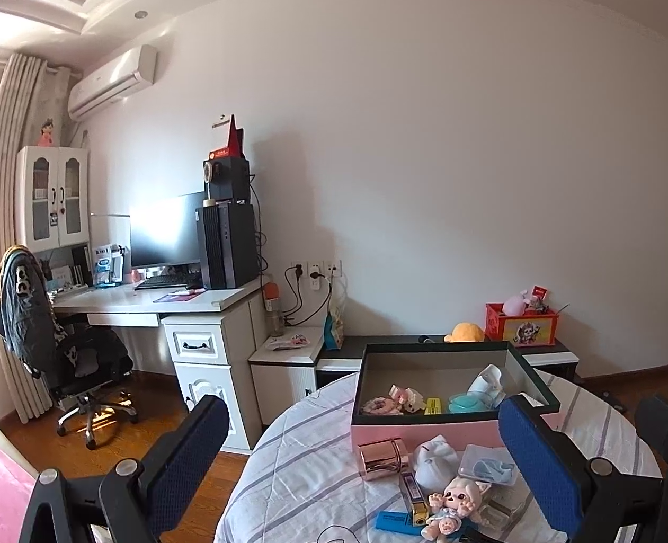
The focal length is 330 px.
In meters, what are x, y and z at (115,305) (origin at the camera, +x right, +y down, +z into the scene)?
(-1.009, 0.127, 1.247)

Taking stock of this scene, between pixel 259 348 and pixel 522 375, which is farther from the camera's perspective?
pixel 259 348

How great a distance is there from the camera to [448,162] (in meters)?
1.44

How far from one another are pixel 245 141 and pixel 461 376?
1545 mm

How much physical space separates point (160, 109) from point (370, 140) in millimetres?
1326

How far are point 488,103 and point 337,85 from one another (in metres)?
0.77

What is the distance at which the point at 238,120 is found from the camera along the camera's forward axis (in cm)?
158.2

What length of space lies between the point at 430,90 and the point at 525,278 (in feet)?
3.50

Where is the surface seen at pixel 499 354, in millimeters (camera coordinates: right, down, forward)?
(310, 151, 542)

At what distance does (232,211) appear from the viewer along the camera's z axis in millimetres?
1343

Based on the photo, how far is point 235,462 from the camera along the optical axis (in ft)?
4.00

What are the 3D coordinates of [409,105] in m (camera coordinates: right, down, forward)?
(0.354, -0.831, 1.434)

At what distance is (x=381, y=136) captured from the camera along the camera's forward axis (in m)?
1.48

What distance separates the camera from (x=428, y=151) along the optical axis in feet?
4.75

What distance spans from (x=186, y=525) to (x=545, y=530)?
1211mm

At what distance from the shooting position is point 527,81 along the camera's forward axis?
4.257 feet

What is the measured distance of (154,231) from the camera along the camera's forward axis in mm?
1573

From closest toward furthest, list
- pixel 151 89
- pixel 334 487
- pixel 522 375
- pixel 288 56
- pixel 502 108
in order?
pixel 334 487
pixel 522 375
pixel 502 108
pixel 288 56
pixel 151 89

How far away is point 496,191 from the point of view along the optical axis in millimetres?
1417

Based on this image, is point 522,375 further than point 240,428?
No

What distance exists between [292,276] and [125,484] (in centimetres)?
158.2

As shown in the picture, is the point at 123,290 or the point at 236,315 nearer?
the point at 236,315

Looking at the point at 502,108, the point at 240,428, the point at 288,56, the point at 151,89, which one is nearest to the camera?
the point at 240,428
